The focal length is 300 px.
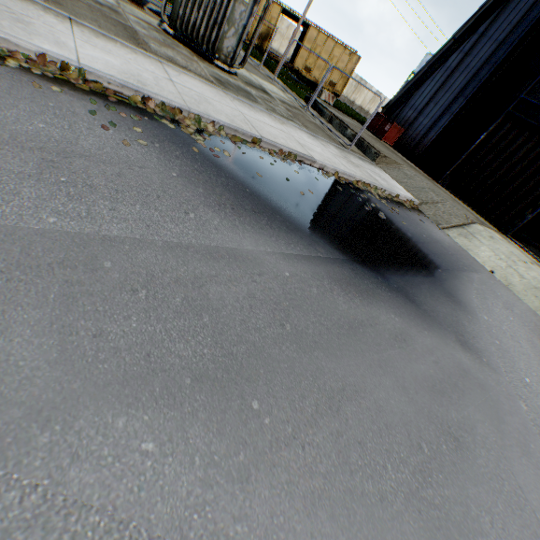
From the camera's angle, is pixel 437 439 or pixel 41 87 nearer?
pixel 437 439

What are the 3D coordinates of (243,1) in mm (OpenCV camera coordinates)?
(-884, -8820, 9732)

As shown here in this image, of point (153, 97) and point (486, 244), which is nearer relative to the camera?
point (153, 97)

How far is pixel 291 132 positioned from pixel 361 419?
344 inches

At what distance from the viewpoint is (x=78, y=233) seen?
8.42 ft

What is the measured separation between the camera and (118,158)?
12.2ft

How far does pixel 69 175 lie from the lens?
3026 mm

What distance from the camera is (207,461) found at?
1.85 metres

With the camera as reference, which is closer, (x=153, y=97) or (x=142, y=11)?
(x=153, y=97)

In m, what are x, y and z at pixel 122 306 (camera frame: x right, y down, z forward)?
(-1.14, 0.28, 2.29)

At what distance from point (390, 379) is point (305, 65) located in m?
29.9

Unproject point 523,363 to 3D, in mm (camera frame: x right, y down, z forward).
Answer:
(4840, 1792, 5871)

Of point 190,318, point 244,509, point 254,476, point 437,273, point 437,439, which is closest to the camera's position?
point 244,509

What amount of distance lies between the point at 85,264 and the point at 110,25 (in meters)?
8.32

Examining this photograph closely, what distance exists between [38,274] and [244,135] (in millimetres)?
5690

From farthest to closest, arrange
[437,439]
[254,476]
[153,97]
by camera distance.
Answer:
[153,97]
[437,439]
[254,476]

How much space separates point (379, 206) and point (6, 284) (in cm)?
910

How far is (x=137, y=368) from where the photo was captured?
6.62ft

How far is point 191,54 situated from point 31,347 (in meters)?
11.5

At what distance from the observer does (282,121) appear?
32.2 feet

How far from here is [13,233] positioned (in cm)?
224

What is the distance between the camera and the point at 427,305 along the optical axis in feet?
17.9

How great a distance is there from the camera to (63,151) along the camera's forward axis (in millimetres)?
3246
